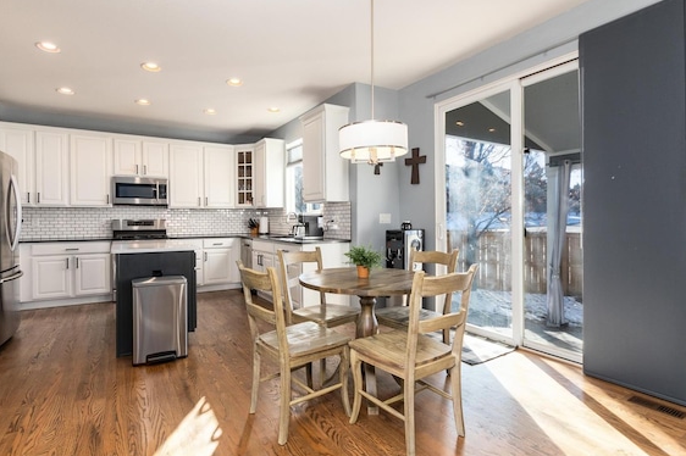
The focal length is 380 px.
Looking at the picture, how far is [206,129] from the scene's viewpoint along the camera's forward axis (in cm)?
621

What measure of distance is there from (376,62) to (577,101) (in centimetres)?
176

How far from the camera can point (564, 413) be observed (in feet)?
7.37

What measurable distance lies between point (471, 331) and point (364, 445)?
2.26m

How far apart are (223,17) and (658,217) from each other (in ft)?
10.7

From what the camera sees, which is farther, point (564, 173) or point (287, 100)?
point (287, 100)

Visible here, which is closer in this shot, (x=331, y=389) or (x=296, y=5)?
(x=331, y=389)

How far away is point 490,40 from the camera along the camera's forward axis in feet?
11.0

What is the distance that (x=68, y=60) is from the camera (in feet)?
11.2

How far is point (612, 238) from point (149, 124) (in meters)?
5.99

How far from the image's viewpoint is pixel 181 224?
20.0ft

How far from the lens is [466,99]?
380 cm

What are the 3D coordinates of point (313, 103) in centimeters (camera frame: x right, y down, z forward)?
(-40, -163, 487)

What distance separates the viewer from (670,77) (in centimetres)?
238

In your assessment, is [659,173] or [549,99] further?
[549,99]

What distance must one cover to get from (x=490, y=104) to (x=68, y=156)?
17.5ft

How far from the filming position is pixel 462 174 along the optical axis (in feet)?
12.8

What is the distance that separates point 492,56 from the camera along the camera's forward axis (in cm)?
349

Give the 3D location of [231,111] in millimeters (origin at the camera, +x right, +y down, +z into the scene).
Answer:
(-1568, -1625, 5169)

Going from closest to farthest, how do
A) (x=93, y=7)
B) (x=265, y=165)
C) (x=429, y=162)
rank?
(x=93, y=7), (x=429, y=162), (x=265, y=165)

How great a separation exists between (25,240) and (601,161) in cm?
630

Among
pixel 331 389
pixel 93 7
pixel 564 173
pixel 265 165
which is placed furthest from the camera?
pixel 265 165

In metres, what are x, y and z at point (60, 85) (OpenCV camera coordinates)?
(-3.16, -1.59, 4.04)
